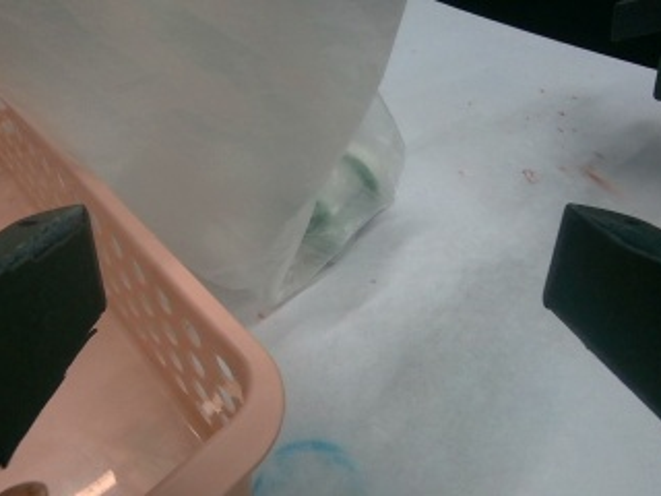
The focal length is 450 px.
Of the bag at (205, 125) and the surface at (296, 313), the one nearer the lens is the bag at (205, 125).
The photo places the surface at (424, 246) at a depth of 25.1 centimetres.
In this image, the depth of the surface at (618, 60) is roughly 45.6 centimetres.
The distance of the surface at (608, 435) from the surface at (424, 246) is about 11.6 centimetres.
